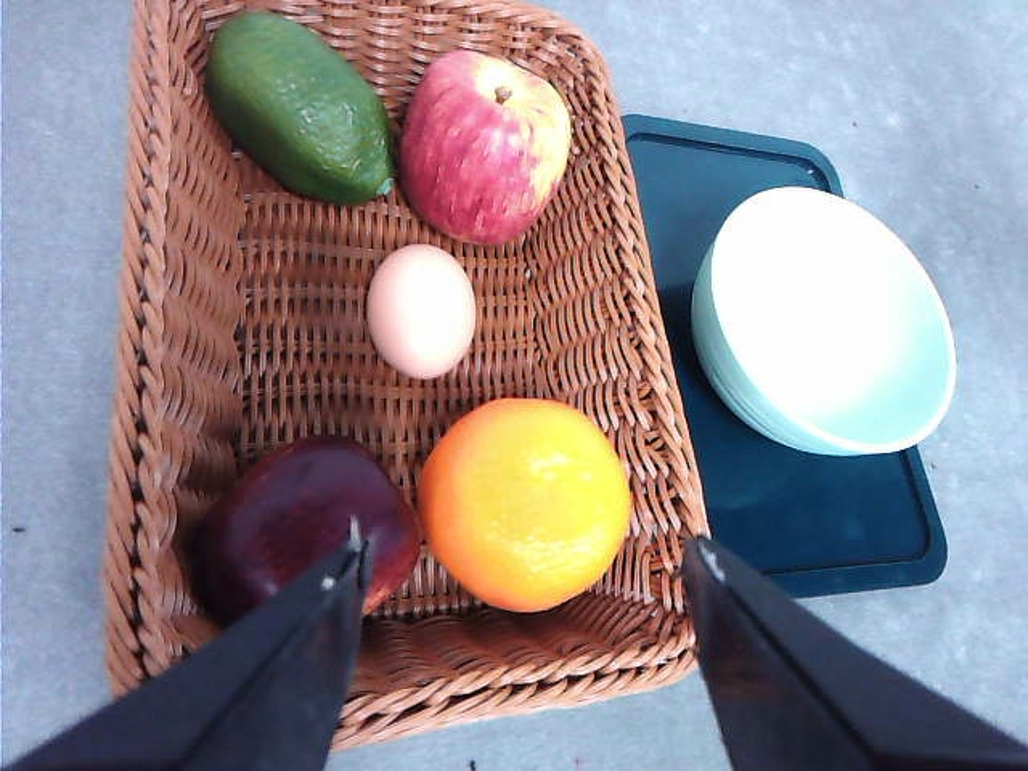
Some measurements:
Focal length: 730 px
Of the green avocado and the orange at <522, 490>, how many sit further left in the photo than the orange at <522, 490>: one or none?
one

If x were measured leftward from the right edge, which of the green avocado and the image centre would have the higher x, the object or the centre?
the object

